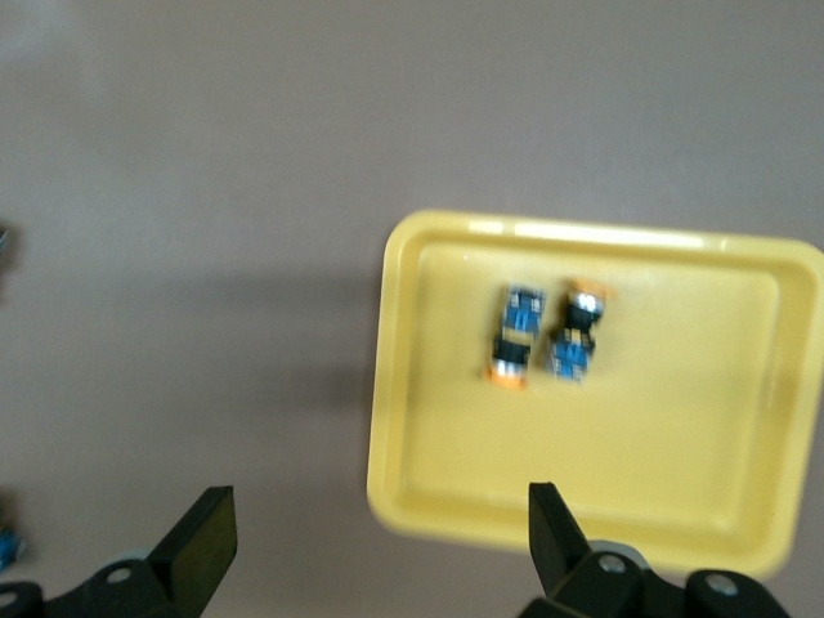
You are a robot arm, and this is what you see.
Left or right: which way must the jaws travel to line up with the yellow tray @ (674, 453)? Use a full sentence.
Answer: To center on the yellow tray @ (674, 453), the arm must translate right.
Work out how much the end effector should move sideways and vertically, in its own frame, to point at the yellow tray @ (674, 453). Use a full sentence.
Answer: To center the yellow tray @ (674, 453) on the tool axis, the gripper moves 8.9 inches to the right and 3.4 inches down.
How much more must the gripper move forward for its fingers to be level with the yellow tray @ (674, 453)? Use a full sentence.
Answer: The axial distance from the jaws to the yellow tray @ (674, 453) is 9.3 inches.
